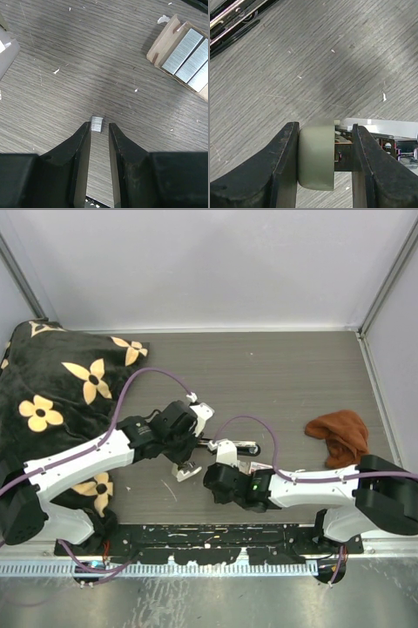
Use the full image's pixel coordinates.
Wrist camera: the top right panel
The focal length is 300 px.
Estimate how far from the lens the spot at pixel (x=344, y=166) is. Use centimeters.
13.2
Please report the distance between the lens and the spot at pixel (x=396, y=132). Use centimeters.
16.4
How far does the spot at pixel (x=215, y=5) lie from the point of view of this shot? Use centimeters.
23.5
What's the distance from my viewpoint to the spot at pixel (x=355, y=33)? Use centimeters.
23.6
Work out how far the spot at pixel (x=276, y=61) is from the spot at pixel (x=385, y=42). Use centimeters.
8.8
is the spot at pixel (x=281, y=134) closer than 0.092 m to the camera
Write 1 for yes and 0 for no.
0
